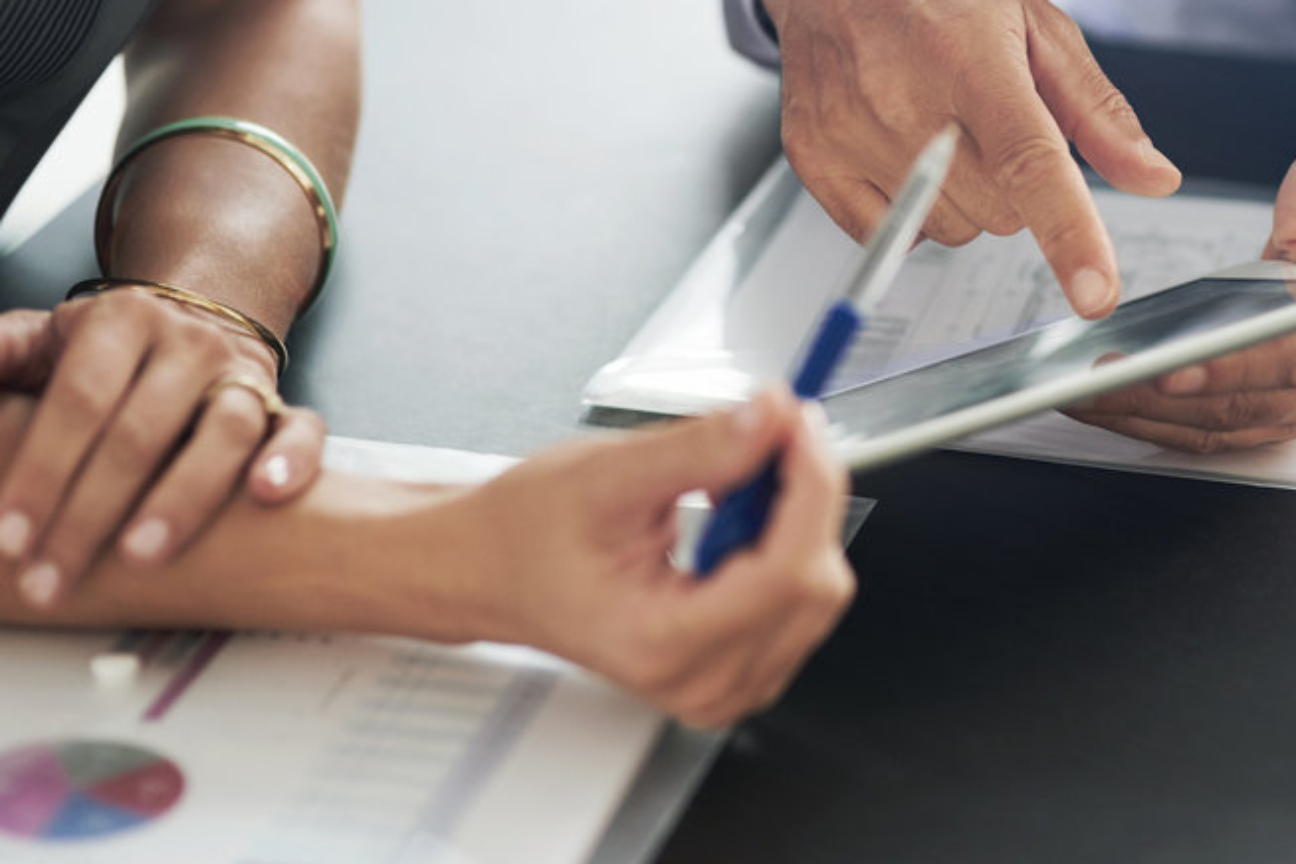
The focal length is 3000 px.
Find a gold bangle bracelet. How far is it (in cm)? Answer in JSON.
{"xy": [250, 141], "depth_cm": 89.2}
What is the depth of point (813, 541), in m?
0.66
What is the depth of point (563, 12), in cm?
117.3
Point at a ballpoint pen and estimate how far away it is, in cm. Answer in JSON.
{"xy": [835, 339], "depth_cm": 67.2}
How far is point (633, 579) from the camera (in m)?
0.68
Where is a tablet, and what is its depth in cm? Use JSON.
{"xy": [1102, 351], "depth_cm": 76.5}
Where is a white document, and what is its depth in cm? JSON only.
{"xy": [1180, 244], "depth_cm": 94.8}
